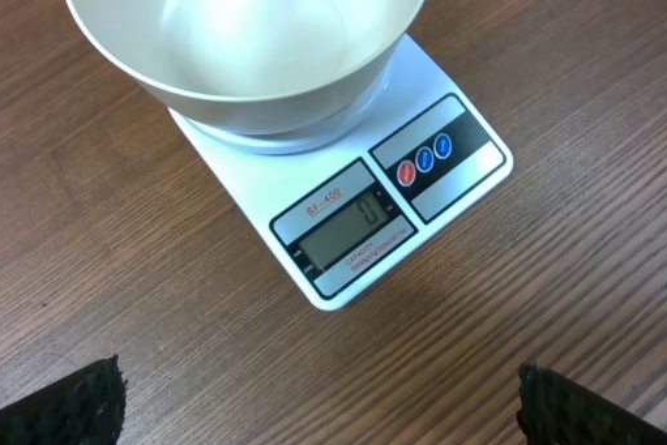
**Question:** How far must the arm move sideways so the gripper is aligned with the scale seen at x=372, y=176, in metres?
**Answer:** Maybe 0.025 m right.

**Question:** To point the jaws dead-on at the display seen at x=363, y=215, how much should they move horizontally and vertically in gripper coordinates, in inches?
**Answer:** Move the gripper 0.8 in right and 1.0 in down.

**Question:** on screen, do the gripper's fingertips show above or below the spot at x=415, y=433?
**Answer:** In the camera image, the gripper's fingertips are above the spot at x=415, y=433.

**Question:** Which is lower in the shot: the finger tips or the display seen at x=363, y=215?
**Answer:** The finger tips are lower in the shot.

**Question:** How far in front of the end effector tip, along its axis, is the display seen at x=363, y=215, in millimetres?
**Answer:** Roughly 154 mm.

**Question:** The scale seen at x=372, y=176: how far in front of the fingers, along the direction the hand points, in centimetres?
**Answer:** About 16.8 cm along the axis.

